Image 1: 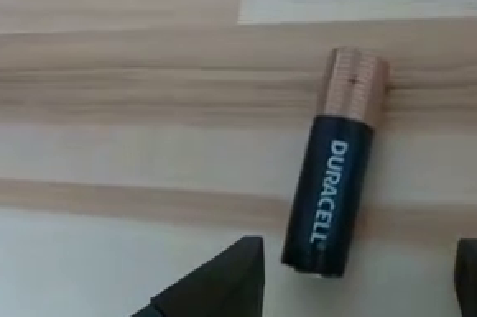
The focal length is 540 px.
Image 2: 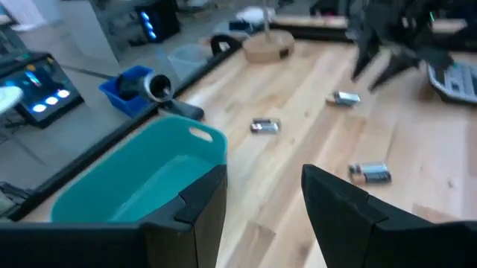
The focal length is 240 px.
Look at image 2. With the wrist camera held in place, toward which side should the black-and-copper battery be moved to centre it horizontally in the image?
left
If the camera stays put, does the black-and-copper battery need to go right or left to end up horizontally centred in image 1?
left
